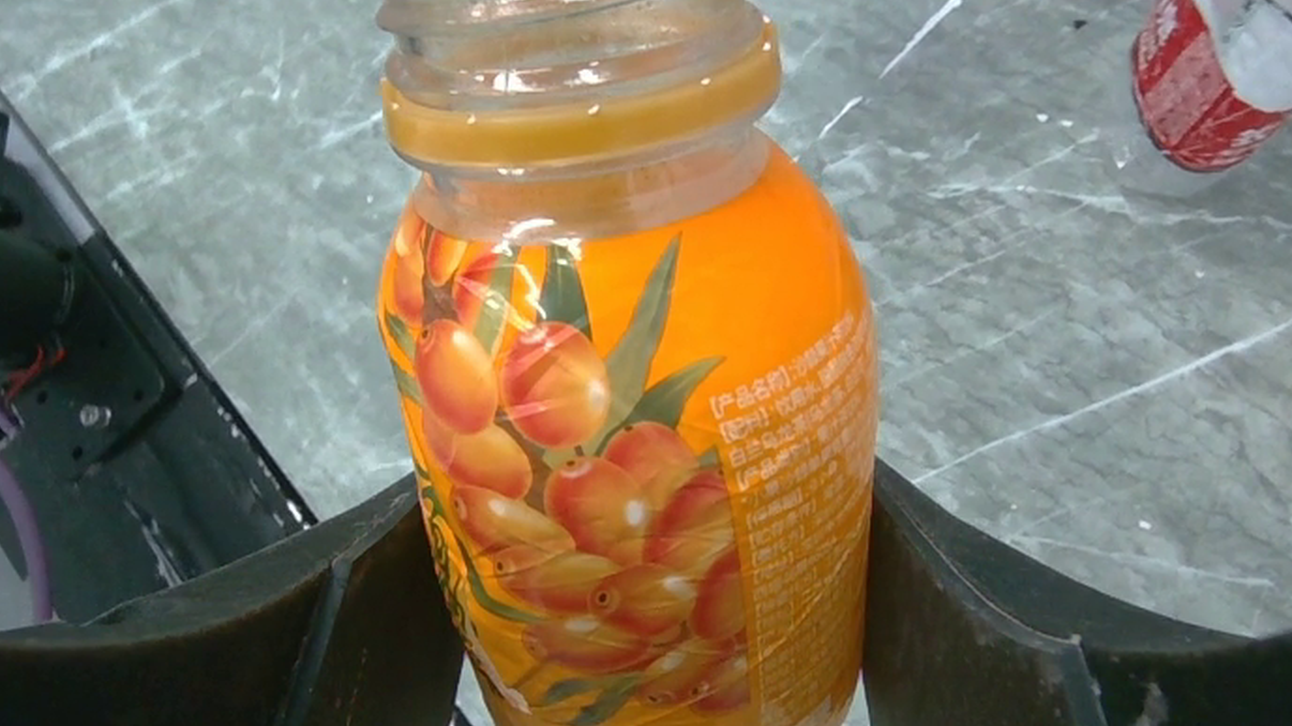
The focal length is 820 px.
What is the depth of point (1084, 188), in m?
0.35
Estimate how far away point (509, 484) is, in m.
0.08
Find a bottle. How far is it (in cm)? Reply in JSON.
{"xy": [625, 304], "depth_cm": 7.5}
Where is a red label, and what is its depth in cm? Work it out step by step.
Location: (1210, 130)
Endpoints: (1147, 21), (1246, 156)
Apparent span = √((1246 - 1147)² + (156 - 21)²) = 167 px
True span ≈ 6.1 cm
Depth = focal length × true span / apparent span = 820 × 6.1 / 167 = 30.0 cm
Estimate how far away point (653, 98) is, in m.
0.07
